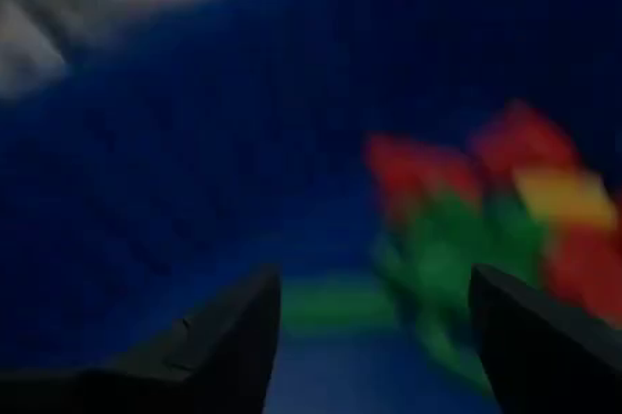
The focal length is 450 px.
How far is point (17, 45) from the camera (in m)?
0.516
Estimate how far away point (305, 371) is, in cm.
31.7
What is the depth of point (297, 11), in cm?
28.6
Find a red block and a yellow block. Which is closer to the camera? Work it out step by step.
Red block: at (522, 141), depth ~ 36.1 cm
Yellow block: at (565, 197), depth ~ 32.8 cm
Compare the depths: 32.8 < 36.1
Answer: yellow block
